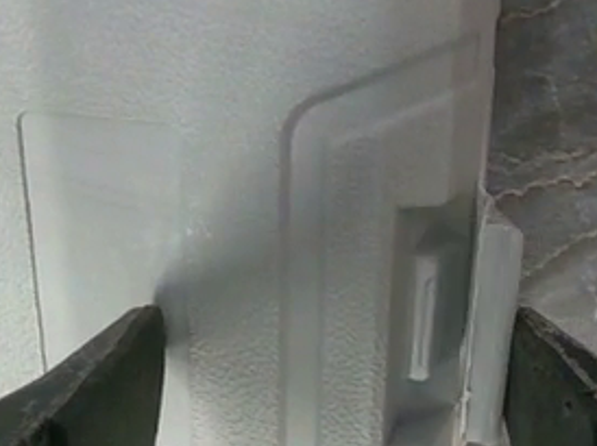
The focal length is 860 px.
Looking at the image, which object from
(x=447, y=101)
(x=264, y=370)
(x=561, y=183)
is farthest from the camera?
(x=561, y=183)

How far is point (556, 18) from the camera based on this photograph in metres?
0.159

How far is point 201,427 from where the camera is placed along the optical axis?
15.5cm

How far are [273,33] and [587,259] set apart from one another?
83mm

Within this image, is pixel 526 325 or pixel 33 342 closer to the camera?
pixel 526 325

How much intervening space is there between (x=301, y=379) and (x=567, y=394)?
0.052 metres

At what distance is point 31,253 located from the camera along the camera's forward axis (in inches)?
6.21

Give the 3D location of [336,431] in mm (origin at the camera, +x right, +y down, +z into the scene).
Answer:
(7, 36, 146)

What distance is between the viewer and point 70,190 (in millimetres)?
150

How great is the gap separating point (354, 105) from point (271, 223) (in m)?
0.024

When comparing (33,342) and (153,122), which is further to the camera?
(33,342)

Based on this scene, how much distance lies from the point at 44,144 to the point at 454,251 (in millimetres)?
72

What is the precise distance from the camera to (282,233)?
0.138m

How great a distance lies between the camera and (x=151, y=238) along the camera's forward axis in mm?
147

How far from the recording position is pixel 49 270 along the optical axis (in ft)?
0.515

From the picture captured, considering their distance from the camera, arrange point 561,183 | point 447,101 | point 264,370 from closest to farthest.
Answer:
point 447,101 → point 264,370 → point 561,183

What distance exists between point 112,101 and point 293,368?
0.176 feet

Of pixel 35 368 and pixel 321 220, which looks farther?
pixel 35 368

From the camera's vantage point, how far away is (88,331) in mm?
158

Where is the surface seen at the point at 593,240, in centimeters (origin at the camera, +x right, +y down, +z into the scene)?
(6.0, 0.4, 16.9)

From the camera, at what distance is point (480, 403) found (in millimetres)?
148

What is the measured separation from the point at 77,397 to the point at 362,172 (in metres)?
0.054

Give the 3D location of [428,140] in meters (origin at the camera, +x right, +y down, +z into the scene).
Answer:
(0.020, -0.012, 0.128)
